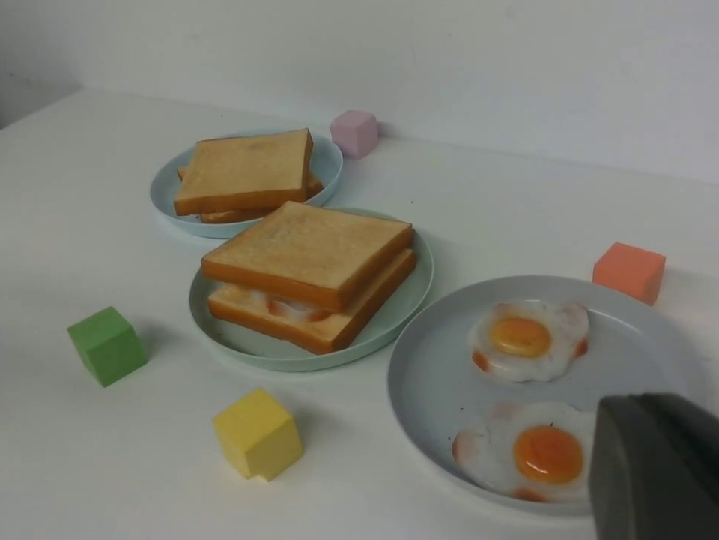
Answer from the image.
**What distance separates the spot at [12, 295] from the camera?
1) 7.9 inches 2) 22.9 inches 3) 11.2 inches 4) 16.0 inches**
2

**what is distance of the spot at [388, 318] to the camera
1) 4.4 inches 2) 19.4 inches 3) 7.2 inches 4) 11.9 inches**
2

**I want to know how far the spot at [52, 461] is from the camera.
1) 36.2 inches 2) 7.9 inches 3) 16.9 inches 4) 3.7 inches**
3

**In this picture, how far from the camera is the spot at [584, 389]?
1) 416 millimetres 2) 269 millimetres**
1

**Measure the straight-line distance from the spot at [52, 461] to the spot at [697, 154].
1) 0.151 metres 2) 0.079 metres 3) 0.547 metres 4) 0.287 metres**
3

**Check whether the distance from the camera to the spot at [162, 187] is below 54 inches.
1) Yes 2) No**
1

